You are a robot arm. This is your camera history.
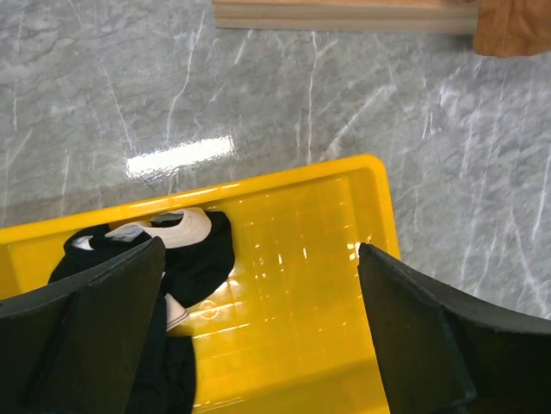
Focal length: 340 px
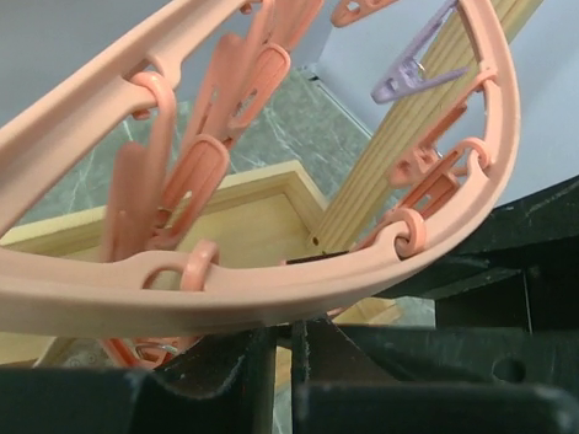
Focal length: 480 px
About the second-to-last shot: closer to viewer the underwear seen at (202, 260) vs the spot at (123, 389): the spot at (123, 389)
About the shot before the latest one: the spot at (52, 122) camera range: 31.6 cm
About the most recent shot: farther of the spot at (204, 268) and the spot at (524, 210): the spot at (524, 210)
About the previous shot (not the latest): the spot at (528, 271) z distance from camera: 39.3 cm
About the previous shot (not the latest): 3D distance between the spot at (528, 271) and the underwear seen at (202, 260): 37.6 cm
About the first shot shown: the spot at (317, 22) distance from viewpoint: 32.6 cm
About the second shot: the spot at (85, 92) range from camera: 9.3 cm
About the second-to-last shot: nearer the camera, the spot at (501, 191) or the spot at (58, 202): the spot at (58, 202)
